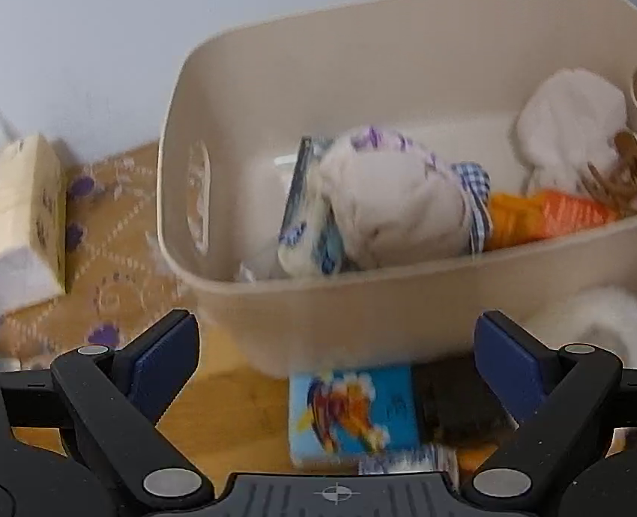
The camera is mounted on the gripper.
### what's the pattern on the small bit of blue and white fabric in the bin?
checkered

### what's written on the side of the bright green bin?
the bin is beige, not green

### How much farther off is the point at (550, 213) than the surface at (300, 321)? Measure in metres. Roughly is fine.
Depth-wise, the point at (550, 213) exceeds the surface at (300, 321) by 0.05 meters.

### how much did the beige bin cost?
can't tell from a photo

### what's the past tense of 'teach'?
taught

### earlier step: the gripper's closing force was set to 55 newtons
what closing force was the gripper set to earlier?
it was set to 55 newtons.

